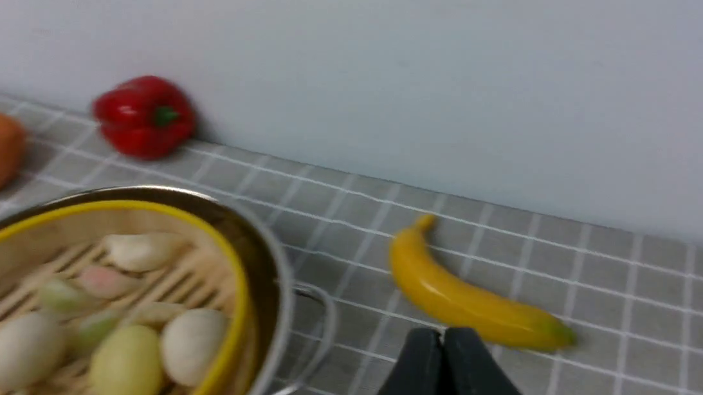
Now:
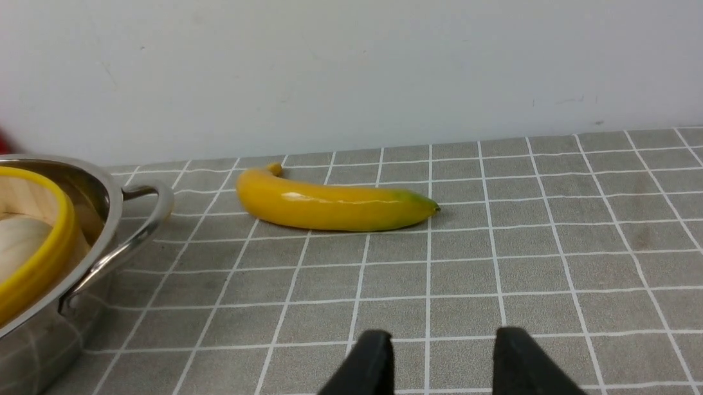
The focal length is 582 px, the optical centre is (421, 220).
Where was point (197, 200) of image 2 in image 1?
[350, 238]
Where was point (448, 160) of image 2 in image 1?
[600, 256]
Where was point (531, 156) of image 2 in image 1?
[688, 277]
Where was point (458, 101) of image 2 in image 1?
[627, 198]
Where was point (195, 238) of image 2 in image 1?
[343, 295]
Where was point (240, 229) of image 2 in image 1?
[382, 295]
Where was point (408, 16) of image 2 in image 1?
[605, 118]
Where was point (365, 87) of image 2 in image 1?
[533, 161]
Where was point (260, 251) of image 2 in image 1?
[397, 335]
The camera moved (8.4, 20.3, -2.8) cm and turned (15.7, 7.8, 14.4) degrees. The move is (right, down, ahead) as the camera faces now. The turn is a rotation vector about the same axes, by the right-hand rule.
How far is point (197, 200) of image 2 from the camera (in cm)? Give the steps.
Same point in image 1: (350, 238)
Lens distortion: small
Corrected for the turn = (350, 238) rotated by (-15.7, -7.8, -14.4) degrees = (291, 434)
Shift in y = 434 − 200 = 234 px
Pixels from centre = 434 − 220 = 214 px
Depth = (focal length × move down − pixels from centre × move ahead) / shift = (582 × 20.3 − 214 × (-2.8)) / 234 = (11814.6 − (-599.2)) / 234 = 12413.8 / 234 = 53.1 cm
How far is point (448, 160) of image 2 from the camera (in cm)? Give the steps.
Same point in image 1: (600, 256)
Lens distortion: small
Corrected for the turn = (600, 256) rotated by (-15.7, -7.8, -14.4) degrees = (546, 380)
Shift in y = 380 − 160 = 220 px
Pixels from centre = 380 − 220 = 160 px
Depth = (focal length × move down − pixels from centre × move ahead) / shift = (582 × 20.3 − 160 × (-2.8)) / 220 = (11814.6 − (-448)) / 220 = 12262.6 / 220 = 55.7 cm
